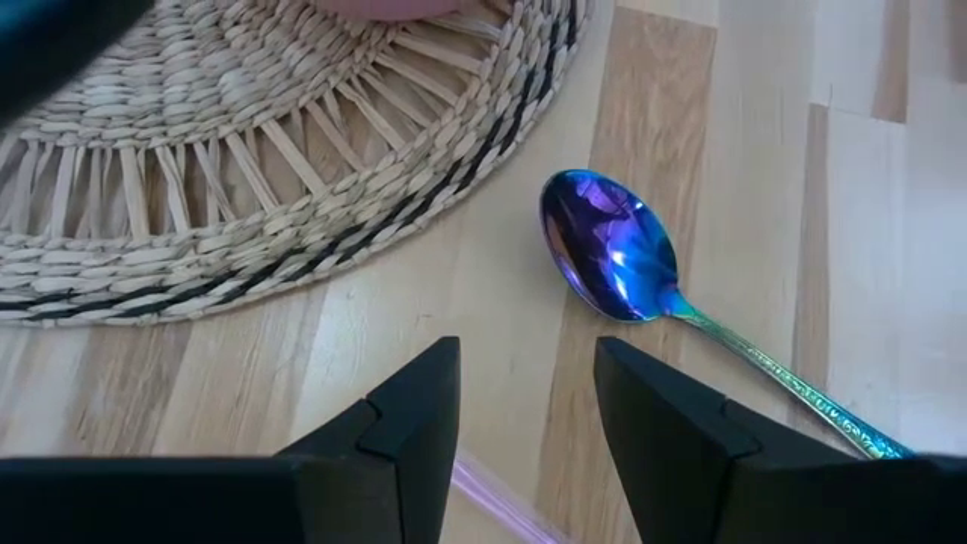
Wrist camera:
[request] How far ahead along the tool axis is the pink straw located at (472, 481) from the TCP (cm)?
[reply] 3.6
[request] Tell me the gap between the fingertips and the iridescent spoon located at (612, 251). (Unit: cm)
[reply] 6.9
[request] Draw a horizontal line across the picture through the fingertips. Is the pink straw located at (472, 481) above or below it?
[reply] Below.
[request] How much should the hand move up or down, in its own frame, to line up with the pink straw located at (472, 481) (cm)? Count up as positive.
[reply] -6.7
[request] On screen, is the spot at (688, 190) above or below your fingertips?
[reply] Above.
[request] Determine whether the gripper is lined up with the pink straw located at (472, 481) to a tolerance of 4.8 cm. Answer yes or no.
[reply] No.
